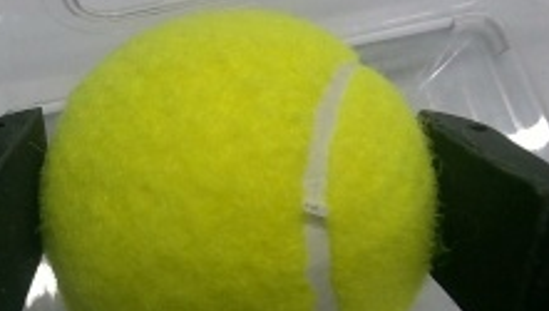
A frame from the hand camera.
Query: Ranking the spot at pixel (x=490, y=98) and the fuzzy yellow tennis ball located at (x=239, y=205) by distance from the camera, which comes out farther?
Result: the spot at pixel (x=490, y=98)
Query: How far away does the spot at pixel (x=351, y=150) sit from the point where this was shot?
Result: 8.2 cm
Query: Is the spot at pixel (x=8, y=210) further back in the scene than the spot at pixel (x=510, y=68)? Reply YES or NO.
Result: NO
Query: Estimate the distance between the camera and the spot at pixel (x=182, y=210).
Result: 7.6 cm
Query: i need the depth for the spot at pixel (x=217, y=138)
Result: 7.8 cm
